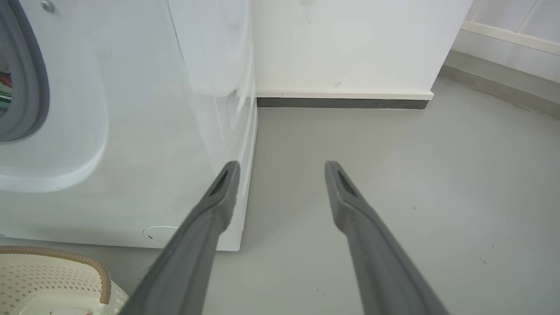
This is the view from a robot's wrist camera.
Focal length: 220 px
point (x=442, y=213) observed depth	545 millimetres
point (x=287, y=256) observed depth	472 millimetres
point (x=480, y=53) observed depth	1078 millimetres
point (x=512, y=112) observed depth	853 millimetres
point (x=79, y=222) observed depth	367 millimetres
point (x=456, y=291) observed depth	416 millimetres
